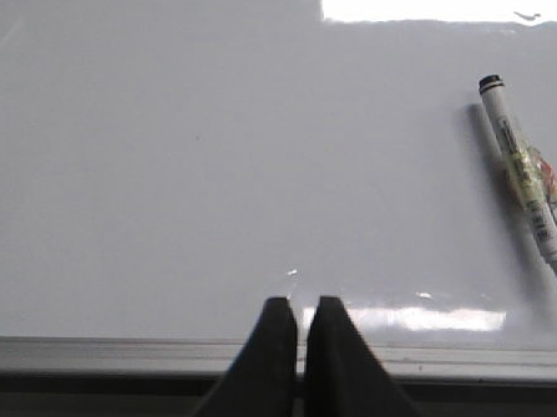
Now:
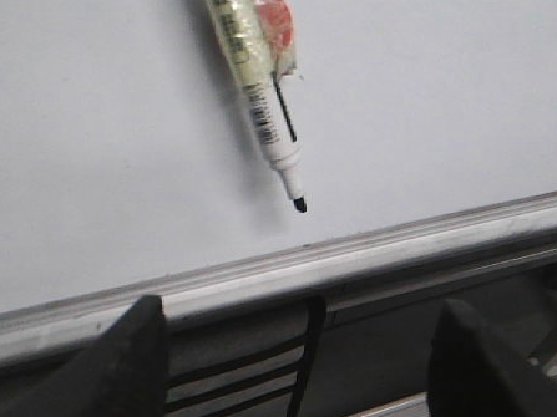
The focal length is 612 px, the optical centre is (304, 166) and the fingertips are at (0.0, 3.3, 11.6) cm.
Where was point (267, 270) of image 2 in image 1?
[541, 358]
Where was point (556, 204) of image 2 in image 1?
out of view
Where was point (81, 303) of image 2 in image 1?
[409, 348]
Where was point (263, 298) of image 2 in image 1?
[541, 379]
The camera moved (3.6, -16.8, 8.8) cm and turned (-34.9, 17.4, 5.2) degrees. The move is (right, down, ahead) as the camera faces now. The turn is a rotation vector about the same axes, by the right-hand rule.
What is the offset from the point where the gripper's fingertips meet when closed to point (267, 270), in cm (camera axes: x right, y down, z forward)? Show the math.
Match in image 1: (541, 358)
Lens distortion: small
Corrected for the turn = (541, 358) rotated by (34.9, -17.4, -5.2) degrees = (339, -42)
Shift in y = -42 - 270 = -312 px
Pixels from centre = -42 - 166 = -208 px
Depth = (focal length * move down - pixels from centre * move ahead) / shift = (612 * (-16.8) - (-208) * 8.8) / (-312) = (-10281.6 - (-1830.4)) / (-312) = -8451.2 / (-312) = 27.1 cm
Right of the camera = (x - centre x) * depth / focal length = (267 - 304) * 27.1 / 612 = -1.6 cm
Down from the camera = (y - centre y) * depth / focal length = (270 - 166) * 27.1 / 612 = 4.6 cm
From the fingertips = (right, down, depth) - fingertips = (-1.6, 4.6, 27.1) - (0.0, 3.3, 11.6) = (-1.6, 1.3, 15.5) cm
Is that point where the fingertips would close? no
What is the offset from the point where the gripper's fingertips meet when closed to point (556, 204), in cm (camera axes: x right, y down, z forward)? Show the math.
Match in image 1: out of view, so can't triangulate
Estimated depth: about 31.2 cm
Right of the camera: about 12.7 cm
Down from the camera: about 1.9 cm
From the fingertips = (right, down, depth) - fingertips = (12.7, 1.9, 31.2) - (0.0, 3.3, 11.6) = (12.7, -1.4, 19.6) cm
Is that point where the fingertips would close? no
